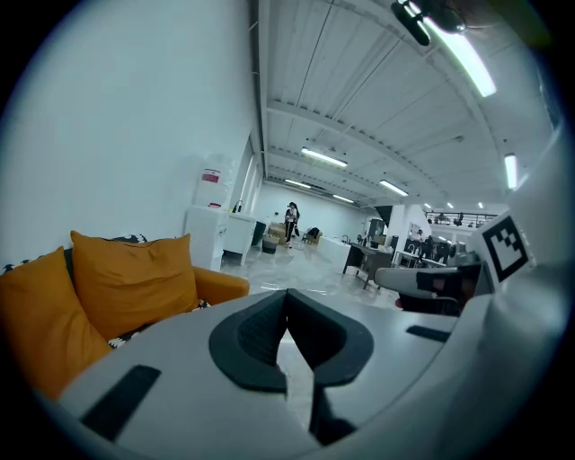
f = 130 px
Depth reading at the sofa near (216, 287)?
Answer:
0.6 meters
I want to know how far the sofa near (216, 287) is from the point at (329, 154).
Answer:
3.8 meters
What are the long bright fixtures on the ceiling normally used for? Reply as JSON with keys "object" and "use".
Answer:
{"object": "ceiling light", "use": "lighting the room"}
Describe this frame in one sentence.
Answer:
A fisheye view past dark gripper fingers over a pale grey surface, with orange cushions on the left and a bright, white open-plan room with a person standing in the background.
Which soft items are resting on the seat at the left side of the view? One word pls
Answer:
Cushions
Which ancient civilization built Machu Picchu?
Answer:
The Inca
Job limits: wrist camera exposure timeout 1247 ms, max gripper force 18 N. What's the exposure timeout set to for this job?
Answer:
The wrist camera exposure timeout is 1247 ms.
